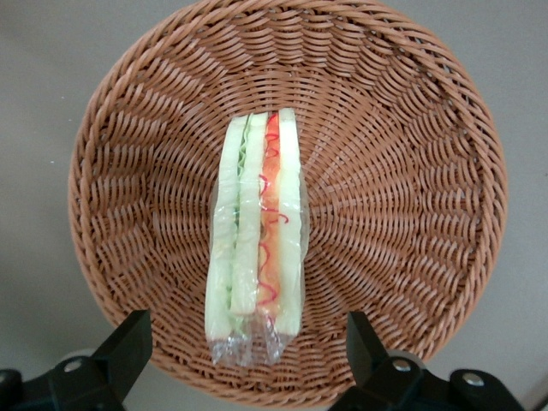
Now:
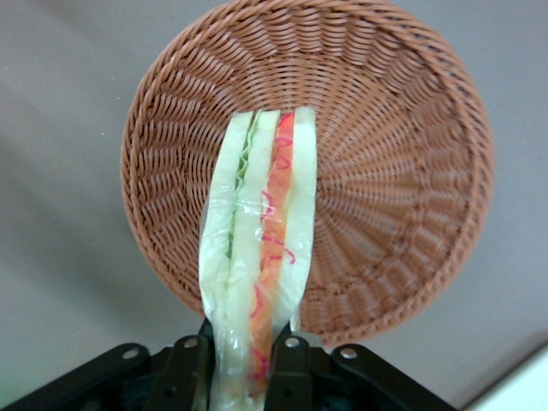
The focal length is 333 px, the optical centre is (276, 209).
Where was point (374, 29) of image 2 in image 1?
[364, 33]
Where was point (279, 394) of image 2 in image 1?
on the gripper
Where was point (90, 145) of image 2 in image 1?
[36, 176]
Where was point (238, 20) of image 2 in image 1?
[207, 25]
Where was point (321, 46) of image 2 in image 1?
[303, 56]
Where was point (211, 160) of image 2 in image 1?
[180, 189]
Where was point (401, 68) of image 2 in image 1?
[394, 77]
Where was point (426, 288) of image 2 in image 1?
[439, 327]
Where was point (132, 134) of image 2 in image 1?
[82, 161]
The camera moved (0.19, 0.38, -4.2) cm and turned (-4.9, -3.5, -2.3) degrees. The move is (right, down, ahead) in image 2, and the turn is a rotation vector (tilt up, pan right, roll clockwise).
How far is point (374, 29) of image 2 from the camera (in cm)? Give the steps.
In image 1: (364, 33)
Lens distortion: small
Corrected for the turn = (364, 33) rotated by (4.9, 3.5, 2.3) degrees = (399, -5)
Shift in y = -5 - 29 = -34 px
Pixels from centre = -5 - 209 = -214 px
Depth = (focal length * move down - pixels from centre * move ahead) / shift = (333 * 0.38 - (-214) * (-4.2)) / (-34) = (126.54 - 898.8) / (-34) = -772.26 / (-34) = 22.7 cm
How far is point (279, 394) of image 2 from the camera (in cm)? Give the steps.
In image 1: it moves with the camera, so can't triangulate
Estimated depth ~ 8.5 cm
